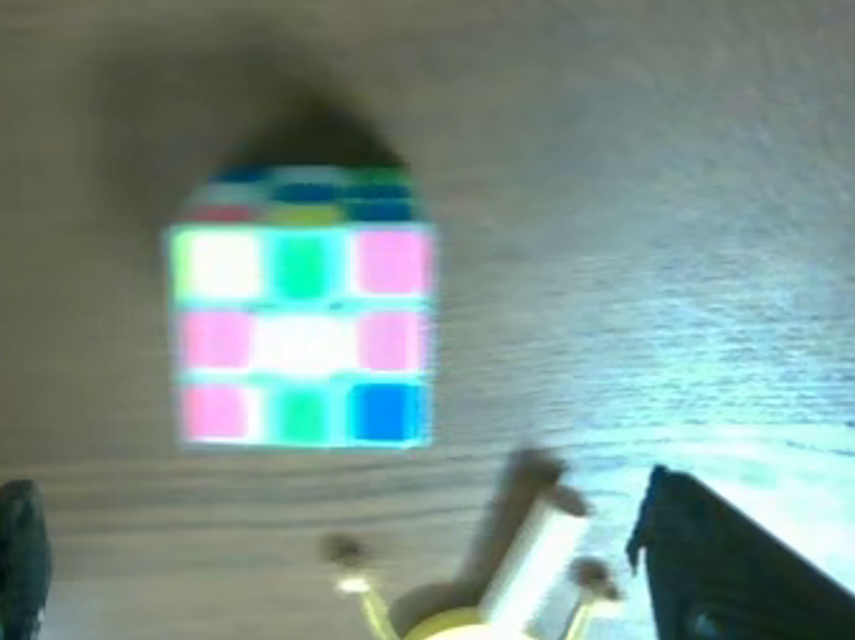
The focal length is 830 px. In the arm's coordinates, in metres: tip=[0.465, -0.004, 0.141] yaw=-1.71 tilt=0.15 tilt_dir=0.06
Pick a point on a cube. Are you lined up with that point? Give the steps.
Cube: pixel (298, 240)
Spot straight below the gripper: (336, 265)
Offset right in the picture ~ -0.008 m
Offset up in the picture ~ 0.006 m
Picture right, in the arm's axes = (cos(yaw), sin(yaw)) = (cos(-1.71), sin(-1.71)) = (-0.139, -0.990)
Picture up, in the arm's axes = (-sin(yaw), cos(yaw)) = (0.990, -0.139)
Move = offset right * picture right + offset up * picture up = -0.008 * (-0.139, -0.990) + 0.006 * (0.990, -0.139) = (0.007, 0.007) m
Goal = tip + move = (0.465, -0.004) + (0.007, 0.007) = (0.472, 0.003) m
Distance to move = sqrt(0.007**2 + 0.007**2) = 0.010 m
Lined up (within 0.02 m)? 0.010 < 0.02, so yes
